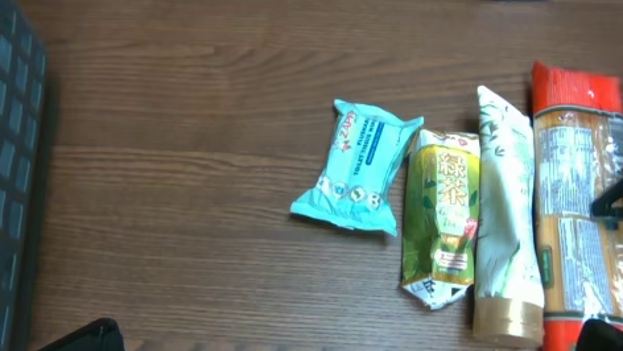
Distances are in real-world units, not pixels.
point (581, 132) / point (263, 211) distance ... 28.0 cm.
viewer distance to point (581, 132) ... 35.0 cm.
point (90, 275) depth (from camera) ... 35.0 cm.
